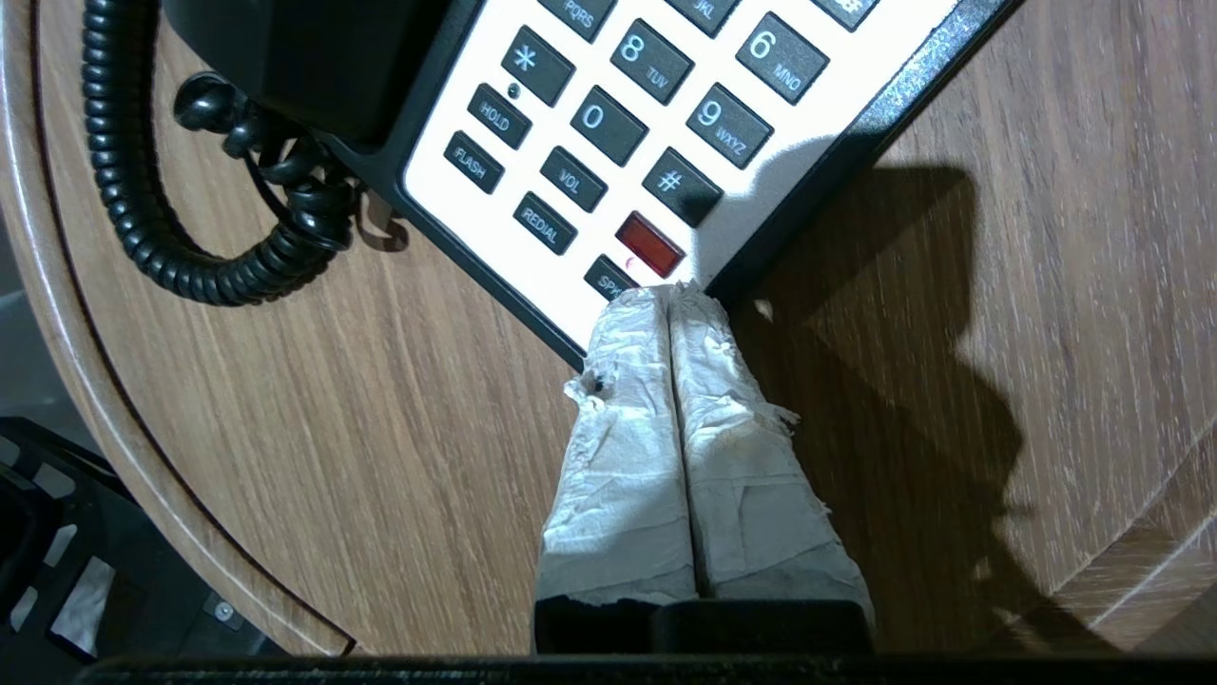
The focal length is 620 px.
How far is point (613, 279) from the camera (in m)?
0.136
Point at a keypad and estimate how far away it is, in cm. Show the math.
Position in the image: (780, 55)
Edges: (751, 34), (811, 82)
Size in the image = sqrt((811 - 751)**2 + (82 - 34)**2) = 77 px
Actual size ~ 1.4 cm
Depth = focal length * actual size / size in the image = 620 * 1.4 / 77 = 11.3 cm
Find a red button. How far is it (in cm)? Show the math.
Position in the image: (640, 236)
Edges: (624, 223), (674, 266)
Size in the image = sqrt((674 - 624)**2 + (266 - 223)**2) = 66 px
Actual size ~ 1.4 cm
Depth = focal length * actual size / size in the image = 620 * 1.4 / 66 = 13.2 cm
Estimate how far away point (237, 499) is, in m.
0.230
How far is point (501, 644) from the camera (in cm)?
20.9
